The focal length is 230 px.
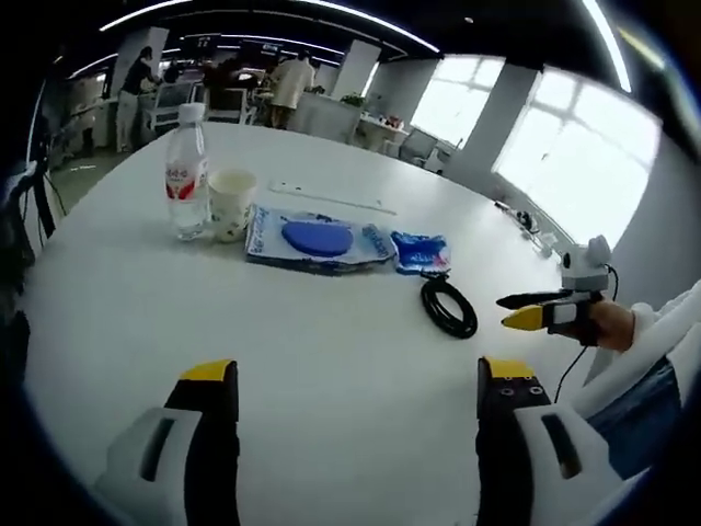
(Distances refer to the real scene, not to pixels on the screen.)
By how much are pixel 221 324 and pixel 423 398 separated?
22.2 cm

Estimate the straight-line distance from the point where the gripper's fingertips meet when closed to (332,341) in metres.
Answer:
0.115

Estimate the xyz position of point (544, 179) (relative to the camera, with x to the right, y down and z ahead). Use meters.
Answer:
(1.966, -0.857, 1.725)

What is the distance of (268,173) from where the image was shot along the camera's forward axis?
0.473 m

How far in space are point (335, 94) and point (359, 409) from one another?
238.01 inches

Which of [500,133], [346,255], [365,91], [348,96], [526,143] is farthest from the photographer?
[365,91]

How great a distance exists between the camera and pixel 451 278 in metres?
0.408

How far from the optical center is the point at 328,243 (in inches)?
13.02

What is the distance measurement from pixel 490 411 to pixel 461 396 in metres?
0.208

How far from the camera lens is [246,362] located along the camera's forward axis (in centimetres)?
17.9

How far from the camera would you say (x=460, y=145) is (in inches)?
109.91

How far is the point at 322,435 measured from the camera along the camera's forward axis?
0.152 meters

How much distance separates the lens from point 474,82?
8.003ft

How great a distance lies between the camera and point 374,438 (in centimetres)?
16.2

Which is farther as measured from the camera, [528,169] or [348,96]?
[348,96]

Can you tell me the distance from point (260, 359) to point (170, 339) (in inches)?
3.74

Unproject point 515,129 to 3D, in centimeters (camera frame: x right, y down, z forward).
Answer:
(187.8, -156.1, 195.1)

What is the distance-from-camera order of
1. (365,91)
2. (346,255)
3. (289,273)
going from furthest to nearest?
(365,91)
(346,255)
(289,273)

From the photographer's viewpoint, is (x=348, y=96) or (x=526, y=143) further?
(x=348, y=96)

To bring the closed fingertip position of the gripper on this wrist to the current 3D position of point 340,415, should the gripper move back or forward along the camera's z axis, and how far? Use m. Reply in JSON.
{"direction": "forward", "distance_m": 0.048}

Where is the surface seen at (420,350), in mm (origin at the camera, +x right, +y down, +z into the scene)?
(75, 109, 259)

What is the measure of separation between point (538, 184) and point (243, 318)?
2730 mm

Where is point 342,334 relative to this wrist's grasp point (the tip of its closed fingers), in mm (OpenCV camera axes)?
(-15, 30, 117)

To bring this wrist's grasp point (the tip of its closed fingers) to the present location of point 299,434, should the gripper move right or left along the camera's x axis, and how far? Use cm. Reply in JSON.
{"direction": "left", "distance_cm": 4.6}

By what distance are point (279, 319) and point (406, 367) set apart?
0.148m

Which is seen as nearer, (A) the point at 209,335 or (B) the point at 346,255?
(A) the point at 209,335

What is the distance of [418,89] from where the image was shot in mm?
3662
